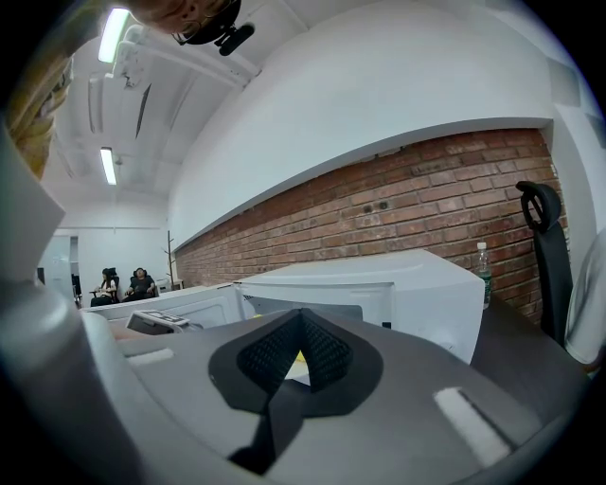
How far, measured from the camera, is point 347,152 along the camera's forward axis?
1.718 feet

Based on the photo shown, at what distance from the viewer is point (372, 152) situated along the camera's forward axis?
1.694ft

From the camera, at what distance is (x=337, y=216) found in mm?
690

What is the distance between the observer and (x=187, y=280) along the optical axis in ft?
7.554

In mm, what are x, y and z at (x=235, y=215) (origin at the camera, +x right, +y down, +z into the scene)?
(-579, -210, 1133)

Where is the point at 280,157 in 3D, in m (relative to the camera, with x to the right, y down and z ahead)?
(-0.125, -0.448, 0.708)

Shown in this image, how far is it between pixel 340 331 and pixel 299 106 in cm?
97.5

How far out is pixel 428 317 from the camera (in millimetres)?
109

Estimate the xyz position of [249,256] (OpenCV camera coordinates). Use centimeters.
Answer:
(-43.1, 12.6, 109.0)

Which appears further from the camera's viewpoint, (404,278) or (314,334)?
(404,278)

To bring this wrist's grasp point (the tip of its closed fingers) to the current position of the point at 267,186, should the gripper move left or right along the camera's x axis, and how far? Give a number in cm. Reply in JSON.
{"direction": "left", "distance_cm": 19.8}

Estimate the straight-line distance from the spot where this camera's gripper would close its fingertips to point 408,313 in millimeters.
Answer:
122

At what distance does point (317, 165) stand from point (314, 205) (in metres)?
0.217

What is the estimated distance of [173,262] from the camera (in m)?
2.961

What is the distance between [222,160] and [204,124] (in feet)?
4.387

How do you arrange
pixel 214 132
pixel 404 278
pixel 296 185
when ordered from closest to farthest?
pixel 404 278
pixel 296 185
pixel 214 132

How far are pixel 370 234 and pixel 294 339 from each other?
0.606 m

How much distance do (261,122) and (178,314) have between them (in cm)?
111.8

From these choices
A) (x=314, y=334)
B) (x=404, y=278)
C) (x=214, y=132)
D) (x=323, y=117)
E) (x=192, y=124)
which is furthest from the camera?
(x=192, y=124)

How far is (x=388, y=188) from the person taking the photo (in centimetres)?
55.1

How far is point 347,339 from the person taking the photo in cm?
6.6

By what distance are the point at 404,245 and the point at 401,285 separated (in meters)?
0.504

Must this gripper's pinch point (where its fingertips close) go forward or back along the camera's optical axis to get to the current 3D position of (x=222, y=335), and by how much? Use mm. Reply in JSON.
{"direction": "back", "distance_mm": 43}

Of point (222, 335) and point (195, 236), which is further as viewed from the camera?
point (195, 236)

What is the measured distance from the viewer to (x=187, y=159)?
1.929 m

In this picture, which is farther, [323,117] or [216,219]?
[216,219]

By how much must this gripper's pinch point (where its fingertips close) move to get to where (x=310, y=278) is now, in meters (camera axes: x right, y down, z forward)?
(0.018, 0.014, 0.144)
